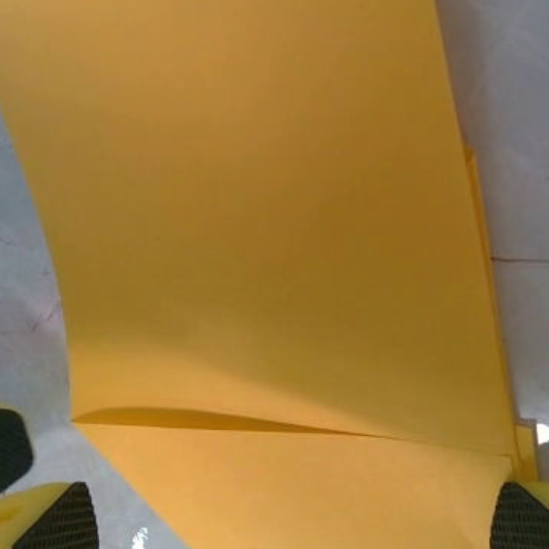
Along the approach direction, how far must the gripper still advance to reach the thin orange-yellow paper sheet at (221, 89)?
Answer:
3.8 centimeters
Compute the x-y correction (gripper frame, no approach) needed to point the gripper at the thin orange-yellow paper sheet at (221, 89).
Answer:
Left 1.3 centimeters, up 5.8 centimeters
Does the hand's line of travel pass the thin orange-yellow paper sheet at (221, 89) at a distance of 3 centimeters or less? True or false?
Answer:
False
